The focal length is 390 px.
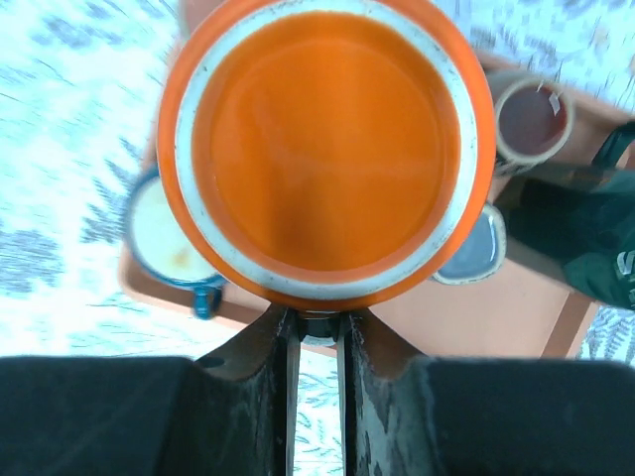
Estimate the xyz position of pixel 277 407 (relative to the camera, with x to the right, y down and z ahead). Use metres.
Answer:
(-0.008, 0.030, 0.070)

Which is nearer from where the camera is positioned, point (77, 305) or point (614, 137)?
point (614, 137)

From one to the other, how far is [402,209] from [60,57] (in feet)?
0.976

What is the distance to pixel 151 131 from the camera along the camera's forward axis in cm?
28.4

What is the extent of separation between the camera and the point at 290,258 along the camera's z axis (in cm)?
9.7

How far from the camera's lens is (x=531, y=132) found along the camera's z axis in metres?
0.192

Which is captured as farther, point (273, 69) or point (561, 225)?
point (561, 225)

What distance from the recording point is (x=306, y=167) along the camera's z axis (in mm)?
92

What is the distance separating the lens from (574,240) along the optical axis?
20.8 cm

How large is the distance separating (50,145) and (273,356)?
11.63 inches

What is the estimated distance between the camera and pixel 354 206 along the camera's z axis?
93 mm

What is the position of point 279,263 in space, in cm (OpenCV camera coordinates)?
(-1.0, 0.5, 9.7)

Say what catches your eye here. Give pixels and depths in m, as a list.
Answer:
- grey upside-down mug [472, 247]: 0.202 m
- blue mug [164, 243]: 0.221 m
- orange mug [322, 149]: 0.091 m
- pink tray [466, 317]: 0.308 m

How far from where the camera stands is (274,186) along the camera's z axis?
93 mm

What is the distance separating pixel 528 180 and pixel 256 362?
9.83 inches

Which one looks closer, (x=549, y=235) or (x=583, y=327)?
(x=549, y=235)

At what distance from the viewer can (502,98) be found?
0.188 metres

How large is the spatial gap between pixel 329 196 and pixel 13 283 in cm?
32.8
